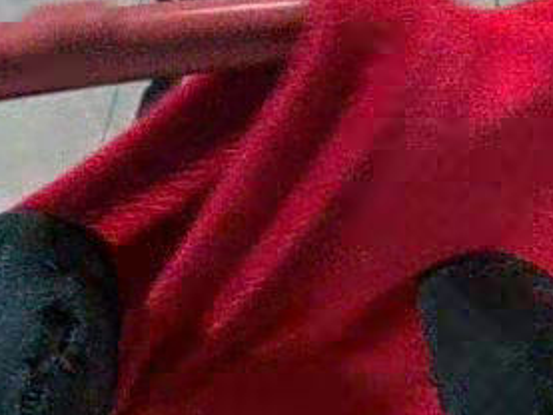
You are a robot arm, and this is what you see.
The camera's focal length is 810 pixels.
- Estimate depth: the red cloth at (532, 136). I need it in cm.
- 9.0 cm
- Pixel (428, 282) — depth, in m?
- 0.086 m
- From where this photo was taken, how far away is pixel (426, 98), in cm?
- 8.1 cm
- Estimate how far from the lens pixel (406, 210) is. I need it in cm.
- 9.1 cm
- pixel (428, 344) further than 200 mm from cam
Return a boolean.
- false
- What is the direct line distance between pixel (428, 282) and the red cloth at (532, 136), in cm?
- 2.0 cm
